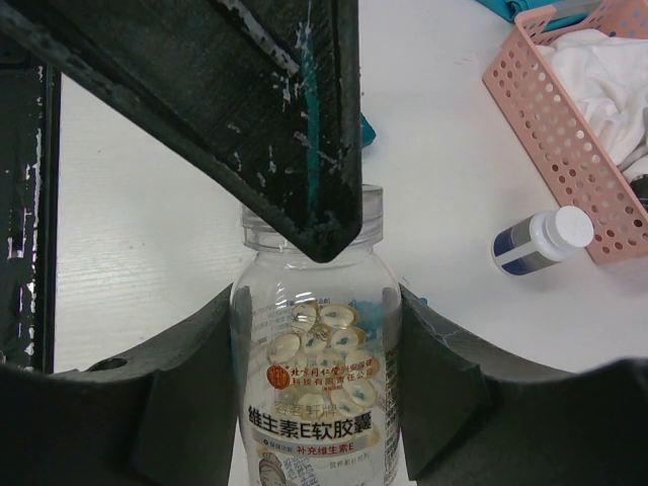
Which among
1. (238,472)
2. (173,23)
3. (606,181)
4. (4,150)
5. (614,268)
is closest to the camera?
(173,23)

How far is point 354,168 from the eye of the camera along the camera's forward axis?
75 mm

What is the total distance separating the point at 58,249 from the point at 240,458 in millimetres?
229

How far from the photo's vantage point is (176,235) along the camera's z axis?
0.354 metres

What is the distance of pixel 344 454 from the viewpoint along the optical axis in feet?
0.323

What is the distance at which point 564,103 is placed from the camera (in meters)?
0.403

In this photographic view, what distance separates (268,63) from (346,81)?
0.014m

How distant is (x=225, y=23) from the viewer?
63 mm

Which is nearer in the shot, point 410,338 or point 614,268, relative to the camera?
point 410,338

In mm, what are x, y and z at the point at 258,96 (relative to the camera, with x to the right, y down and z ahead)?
(-11, -26, 68)

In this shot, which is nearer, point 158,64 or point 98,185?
point 158,64

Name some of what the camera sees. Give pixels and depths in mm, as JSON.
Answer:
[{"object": "pink lattice basket", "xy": [567, 122], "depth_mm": 408}, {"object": "small white bottle", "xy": [542, 240], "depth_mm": 352}]

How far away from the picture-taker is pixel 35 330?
307 mm

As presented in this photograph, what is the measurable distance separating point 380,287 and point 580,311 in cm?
41.4

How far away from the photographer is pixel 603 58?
0.448 meters

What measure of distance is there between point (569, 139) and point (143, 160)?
1.422 feet

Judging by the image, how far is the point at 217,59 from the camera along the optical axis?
0.212 ft

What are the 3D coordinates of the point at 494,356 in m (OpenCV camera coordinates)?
(0.034, 0.023, 0.079)
